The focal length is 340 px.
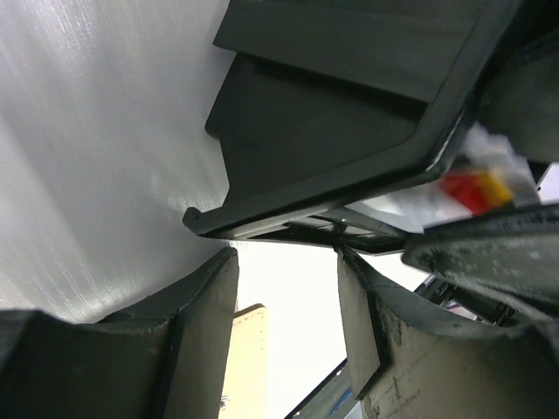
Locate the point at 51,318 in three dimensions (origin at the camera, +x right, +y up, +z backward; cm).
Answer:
(-2.6, -1.2, -3.8)

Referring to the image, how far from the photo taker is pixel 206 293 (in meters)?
0.092

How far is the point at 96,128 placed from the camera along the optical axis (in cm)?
9.3

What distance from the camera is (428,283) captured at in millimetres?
408

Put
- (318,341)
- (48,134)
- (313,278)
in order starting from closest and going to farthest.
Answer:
1. (48,134)
2. (313,278)
3. (318,341)

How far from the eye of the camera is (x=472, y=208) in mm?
104

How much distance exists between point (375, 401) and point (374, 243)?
7.5 centimetres

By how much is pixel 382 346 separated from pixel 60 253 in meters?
0.094

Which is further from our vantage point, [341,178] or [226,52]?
[226,52]

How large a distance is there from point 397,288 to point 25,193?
4.05 inches

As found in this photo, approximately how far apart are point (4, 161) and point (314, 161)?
0.248 feet

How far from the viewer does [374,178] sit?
0.062m

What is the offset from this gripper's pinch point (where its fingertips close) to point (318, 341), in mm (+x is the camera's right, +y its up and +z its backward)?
(26, -84, -118)

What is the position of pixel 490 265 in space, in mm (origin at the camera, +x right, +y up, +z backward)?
(50, -13, -82)

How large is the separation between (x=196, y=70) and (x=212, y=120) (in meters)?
0.016

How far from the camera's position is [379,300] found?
8.5 centimetres

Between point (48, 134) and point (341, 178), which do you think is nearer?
point (341, 178)

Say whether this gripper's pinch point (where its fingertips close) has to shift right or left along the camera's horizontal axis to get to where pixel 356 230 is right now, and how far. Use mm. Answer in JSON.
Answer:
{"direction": "right", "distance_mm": 27}

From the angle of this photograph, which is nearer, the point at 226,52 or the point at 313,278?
the point at 226,52

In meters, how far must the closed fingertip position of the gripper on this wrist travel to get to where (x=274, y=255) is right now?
0.028

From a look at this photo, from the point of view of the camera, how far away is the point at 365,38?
0.220 feet

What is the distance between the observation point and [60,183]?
0.093 metres

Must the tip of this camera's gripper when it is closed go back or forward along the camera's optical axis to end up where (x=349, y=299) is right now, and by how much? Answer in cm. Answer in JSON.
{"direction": "back", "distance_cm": 3.7}

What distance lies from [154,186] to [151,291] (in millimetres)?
45

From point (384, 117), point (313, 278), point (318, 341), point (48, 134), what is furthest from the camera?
point (318, 341)

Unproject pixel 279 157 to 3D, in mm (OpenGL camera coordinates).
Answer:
(-1, 13, -82)

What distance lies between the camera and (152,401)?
0.207 feet
